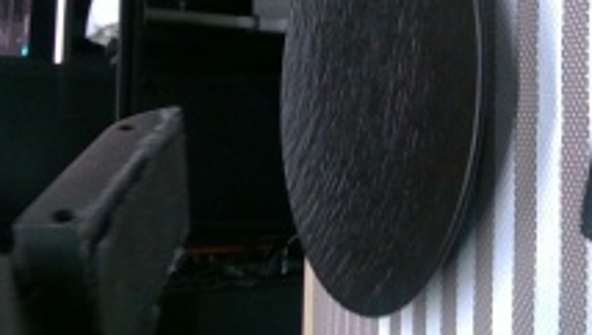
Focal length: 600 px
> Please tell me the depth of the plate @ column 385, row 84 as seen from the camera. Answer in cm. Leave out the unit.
28.0
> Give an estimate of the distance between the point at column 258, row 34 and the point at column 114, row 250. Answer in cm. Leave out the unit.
147.9
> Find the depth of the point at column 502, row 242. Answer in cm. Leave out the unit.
21.8
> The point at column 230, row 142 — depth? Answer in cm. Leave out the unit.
140.6
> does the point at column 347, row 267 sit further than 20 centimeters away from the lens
Yep
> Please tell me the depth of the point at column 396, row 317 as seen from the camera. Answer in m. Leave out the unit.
0.293
